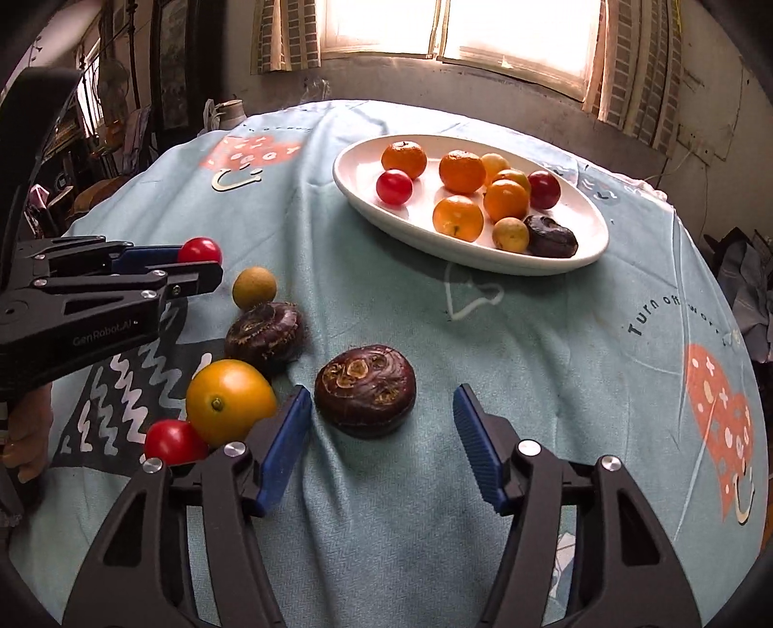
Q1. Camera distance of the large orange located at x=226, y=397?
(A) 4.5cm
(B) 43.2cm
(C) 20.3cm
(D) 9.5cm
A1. (D)

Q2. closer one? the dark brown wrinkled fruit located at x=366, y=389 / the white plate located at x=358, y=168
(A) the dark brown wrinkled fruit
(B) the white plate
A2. (A)

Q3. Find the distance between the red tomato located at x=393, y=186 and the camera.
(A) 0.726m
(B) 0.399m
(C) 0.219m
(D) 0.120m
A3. (C)

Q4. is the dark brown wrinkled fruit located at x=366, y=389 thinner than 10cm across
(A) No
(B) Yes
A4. (B)

